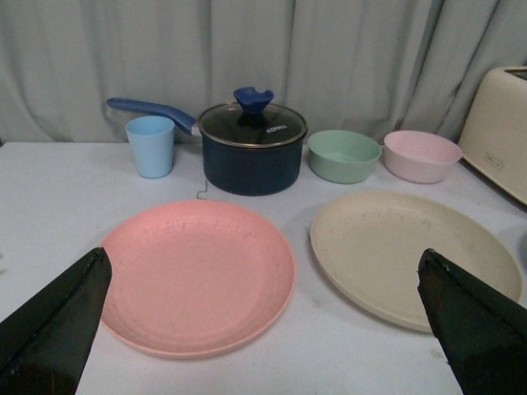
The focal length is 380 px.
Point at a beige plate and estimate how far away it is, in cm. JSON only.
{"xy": [370, 237], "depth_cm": 49.2}
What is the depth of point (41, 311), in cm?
7.4
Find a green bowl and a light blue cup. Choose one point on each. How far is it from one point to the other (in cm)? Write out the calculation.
Green bowl: at (351, 165), depth ≈ 58.6 cm
Light blue cup: at (150, 133), depth ≈ 63.1 cm
Offset in the image plane ≈ 32.3 cm
Depth offset = 63.1 - 58.6 = 4.5 cm
Total distance = √(offset in the image plane² + depth offset²) = √(32.3² + 4.5²) = 32.6 cm
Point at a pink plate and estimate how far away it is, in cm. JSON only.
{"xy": [203, 280], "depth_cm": 43.2}
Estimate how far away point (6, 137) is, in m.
0.712
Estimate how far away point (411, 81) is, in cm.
65.6
